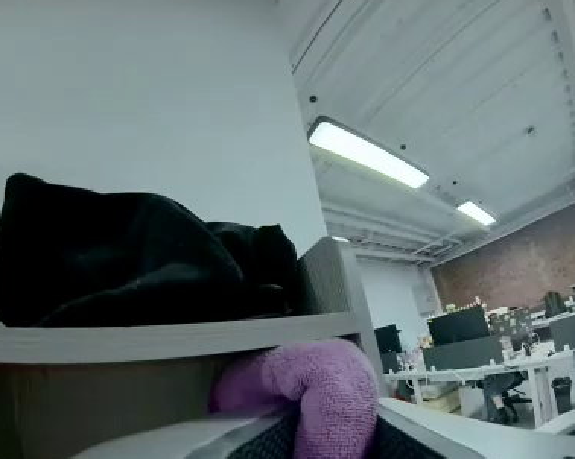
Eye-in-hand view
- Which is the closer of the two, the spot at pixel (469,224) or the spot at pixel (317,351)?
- the spot at pixel (317,351)
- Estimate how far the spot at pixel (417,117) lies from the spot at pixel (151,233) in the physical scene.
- about 2.33m
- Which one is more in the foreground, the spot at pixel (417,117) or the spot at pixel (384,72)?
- the spot at pixel (384,72)
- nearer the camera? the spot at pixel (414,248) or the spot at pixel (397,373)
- the spot at pixel (397,373)
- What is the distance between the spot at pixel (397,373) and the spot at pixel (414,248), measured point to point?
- about 2.49m
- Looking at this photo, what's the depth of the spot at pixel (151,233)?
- about 0.13m
